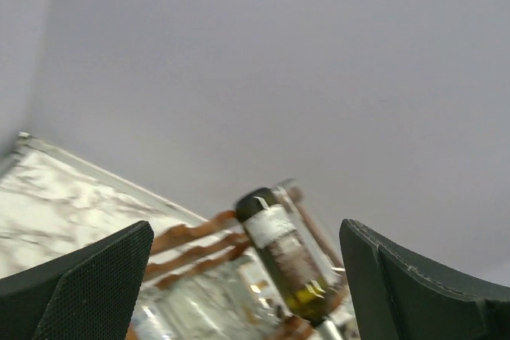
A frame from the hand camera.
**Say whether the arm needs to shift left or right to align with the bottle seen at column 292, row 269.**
The answer is right.

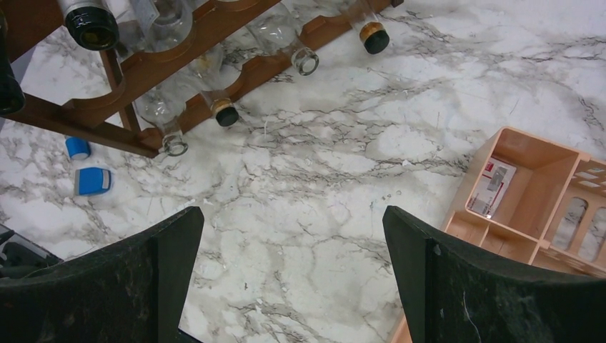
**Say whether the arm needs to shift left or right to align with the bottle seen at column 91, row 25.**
The answer is left.

